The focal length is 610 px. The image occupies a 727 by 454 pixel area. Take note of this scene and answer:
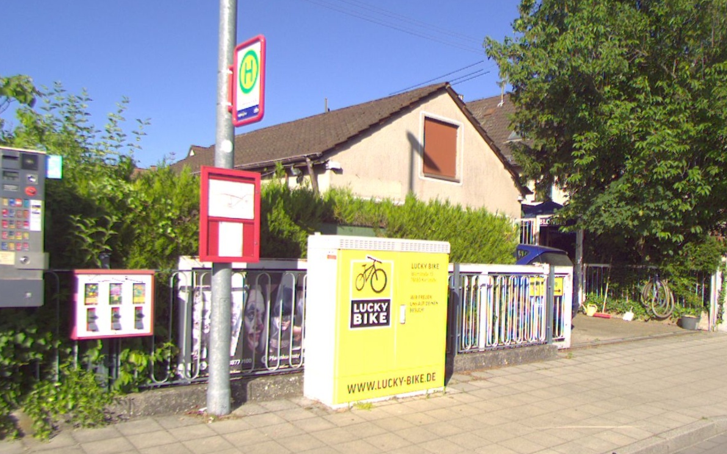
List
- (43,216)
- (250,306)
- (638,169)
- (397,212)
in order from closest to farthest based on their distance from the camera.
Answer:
1. (43,216)
2. (250,306)
3. (397,212)
4. (638,169)

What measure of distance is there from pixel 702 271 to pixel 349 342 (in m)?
10.4

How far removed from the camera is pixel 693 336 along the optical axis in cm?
1066

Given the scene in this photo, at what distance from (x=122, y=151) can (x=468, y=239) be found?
4.25m

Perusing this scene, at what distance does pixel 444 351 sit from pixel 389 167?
713 centimetres

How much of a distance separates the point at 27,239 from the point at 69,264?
61cm

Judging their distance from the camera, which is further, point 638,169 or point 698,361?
point 638,169

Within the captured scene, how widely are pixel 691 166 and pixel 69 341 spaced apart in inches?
412

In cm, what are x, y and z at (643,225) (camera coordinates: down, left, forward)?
(-3, -561, 1182)

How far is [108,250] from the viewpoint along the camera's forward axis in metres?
5.07

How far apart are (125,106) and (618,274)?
39.3 feet

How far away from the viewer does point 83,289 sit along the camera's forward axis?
15.1 ft

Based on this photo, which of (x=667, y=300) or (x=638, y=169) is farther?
(x=667, y=300)

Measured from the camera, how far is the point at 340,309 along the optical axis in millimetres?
5411

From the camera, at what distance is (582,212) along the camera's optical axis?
584 inches

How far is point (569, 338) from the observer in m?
8.91

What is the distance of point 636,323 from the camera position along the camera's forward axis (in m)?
12.3

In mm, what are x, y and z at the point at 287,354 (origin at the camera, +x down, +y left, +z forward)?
(1234, 753, 6031)

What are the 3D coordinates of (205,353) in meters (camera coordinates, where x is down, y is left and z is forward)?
(1.09, 1.40, 5.43)

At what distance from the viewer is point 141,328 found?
488 cm

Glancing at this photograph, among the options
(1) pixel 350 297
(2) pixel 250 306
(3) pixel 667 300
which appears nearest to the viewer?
(1) pixel 350 297

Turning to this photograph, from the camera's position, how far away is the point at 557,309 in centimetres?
1027

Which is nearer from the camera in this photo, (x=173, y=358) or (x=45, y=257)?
(x=45, y=257)
